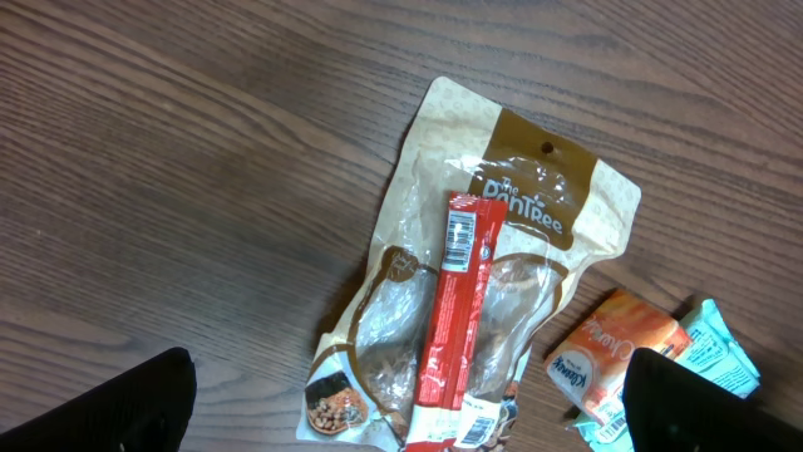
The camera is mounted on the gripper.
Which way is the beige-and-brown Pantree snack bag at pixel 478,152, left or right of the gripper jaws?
Right.
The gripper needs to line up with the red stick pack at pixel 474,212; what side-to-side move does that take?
Right by 3.9 centimetres.
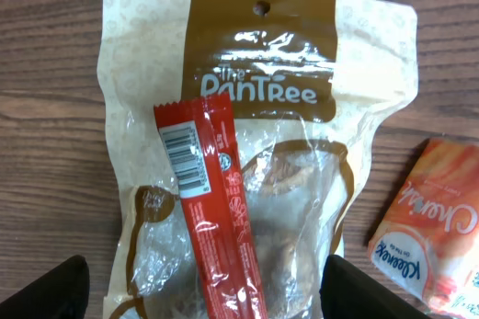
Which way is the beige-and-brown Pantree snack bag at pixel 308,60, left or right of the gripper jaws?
Right.
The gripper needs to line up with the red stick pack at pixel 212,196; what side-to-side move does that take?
Right by 0.6 centimetres.
